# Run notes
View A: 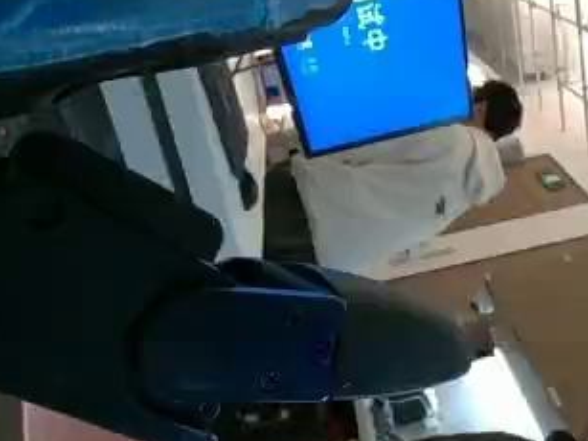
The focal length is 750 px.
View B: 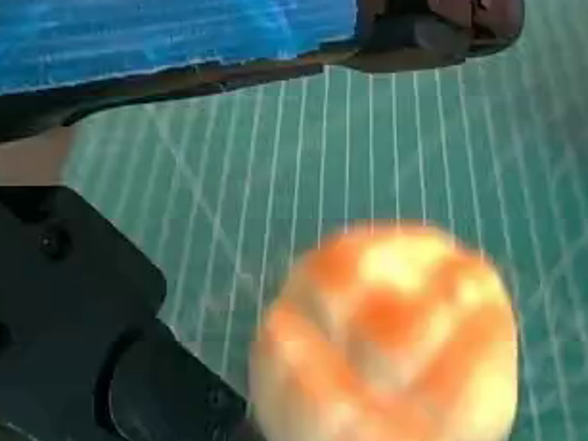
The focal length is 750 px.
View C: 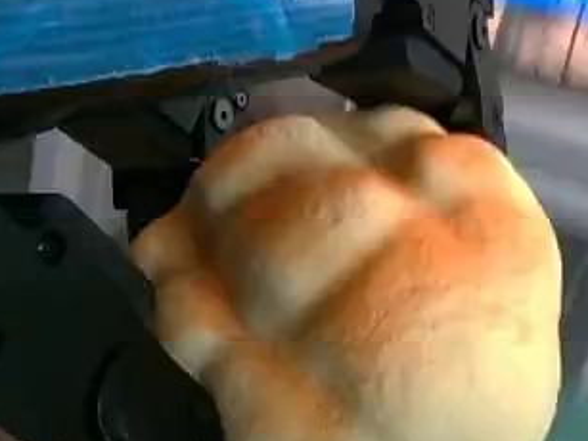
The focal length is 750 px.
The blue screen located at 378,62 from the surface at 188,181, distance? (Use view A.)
44 cm

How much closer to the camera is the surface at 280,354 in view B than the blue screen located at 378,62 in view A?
114 cm

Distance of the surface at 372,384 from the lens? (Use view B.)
19 cm

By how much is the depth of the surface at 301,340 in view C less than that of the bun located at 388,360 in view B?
9 cm

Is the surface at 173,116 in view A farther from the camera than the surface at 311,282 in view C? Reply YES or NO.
YES

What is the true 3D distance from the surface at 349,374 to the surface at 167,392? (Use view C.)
2 cm

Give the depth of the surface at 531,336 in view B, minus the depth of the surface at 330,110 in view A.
-113 cm

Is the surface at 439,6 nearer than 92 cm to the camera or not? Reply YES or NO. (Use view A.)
NO

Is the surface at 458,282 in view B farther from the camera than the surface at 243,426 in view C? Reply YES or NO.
YES

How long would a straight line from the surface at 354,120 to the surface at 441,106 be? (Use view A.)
17 cm

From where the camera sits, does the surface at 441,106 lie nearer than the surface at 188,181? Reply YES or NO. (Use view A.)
NO

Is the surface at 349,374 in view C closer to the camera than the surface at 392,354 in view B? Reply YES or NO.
YES

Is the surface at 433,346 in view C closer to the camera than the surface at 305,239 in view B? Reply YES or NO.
YES

